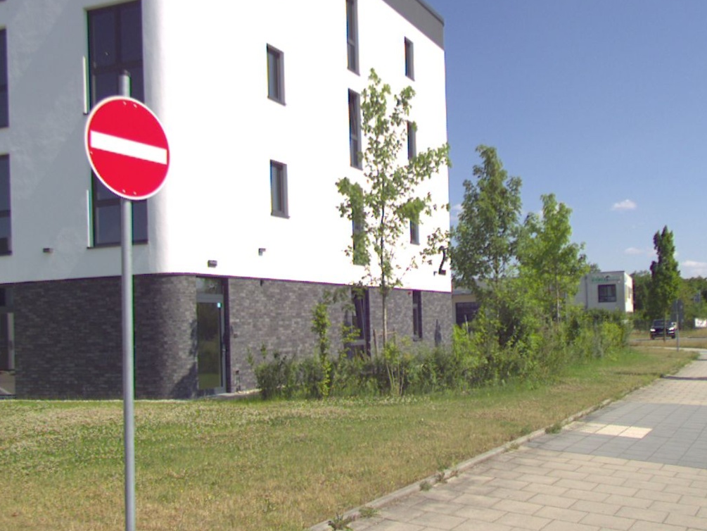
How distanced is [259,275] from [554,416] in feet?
34.3

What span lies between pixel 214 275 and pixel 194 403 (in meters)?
3.34

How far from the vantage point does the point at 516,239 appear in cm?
2033

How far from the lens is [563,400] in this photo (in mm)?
12377

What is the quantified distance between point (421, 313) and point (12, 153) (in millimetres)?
15329

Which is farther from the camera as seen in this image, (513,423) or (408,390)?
(408,390)

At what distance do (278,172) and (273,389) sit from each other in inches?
322

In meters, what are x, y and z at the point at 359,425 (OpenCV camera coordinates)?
(0.08, 2.15, 9.55)

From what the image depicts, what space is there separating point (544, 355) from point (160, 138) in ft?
49.3

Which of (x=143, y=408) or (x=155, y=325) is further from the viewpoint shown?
(x=155, y=325)

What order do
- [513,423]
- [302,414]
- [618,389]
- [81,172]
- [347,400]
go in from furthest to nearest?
[81,172] > [618,389] > [347,400] > [302,414] > [513,423]

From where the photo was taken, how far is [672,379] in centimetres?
1817

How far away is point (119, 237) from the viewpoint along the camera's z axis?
1693 centimetres

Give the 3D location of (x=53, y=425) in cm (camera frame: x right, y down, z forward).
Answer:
(-500, 259, 1163)

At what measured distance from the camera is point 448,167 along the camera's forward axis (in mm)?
15163

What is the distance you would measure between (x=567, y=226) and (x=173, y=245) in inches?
619

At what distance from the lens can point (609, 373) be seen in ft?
65.2

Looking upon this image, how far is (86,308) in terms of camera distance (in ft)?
55.7

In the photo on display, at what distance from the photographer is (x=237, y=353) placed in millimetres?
17813

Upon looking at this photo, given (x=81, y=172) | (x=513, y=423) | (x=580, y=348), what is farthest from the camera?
(x=580, y=348)

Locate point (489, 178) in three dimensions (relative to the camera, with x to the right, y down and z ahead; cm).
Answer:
(408, -251, 2114)

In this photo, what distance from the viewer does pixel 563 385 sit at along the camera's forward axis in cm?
1553
